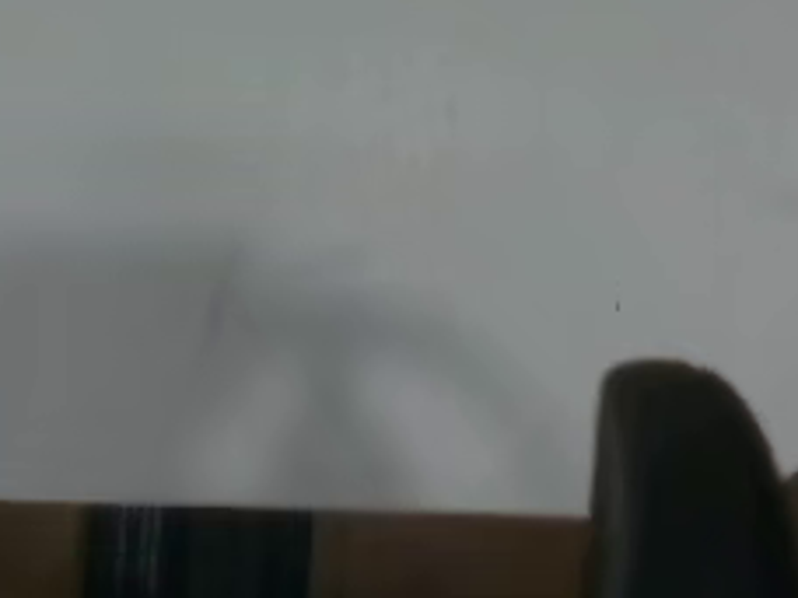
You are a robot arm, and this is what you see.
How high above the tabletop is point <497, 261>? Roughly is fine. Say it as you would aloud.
zero millimetres
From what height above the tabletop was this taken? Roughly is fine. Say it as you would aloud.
four hundred ten millimetres
